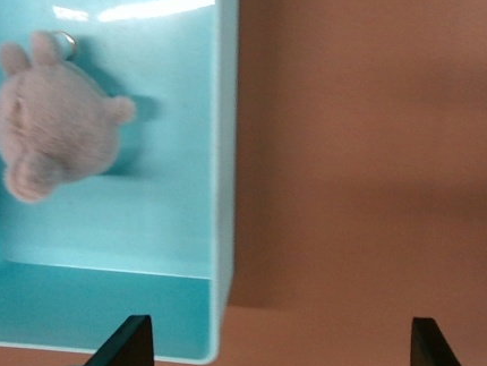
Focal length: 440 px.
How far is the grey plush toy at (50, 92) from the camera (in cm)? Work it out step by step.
Real size ≈ 11.2 cm
Edges: (30, 38), (82, 179)
Size in pixels = √((82 - 30)² + (179 - 38)²) = 150 px
Depth = focal length · real size / size in pixels = 440 · 11.2 / 150 = 32.9 cm
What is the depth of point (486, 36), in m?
0.338
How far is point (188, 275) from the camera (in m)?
0.414
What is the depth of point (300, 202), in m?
0.387
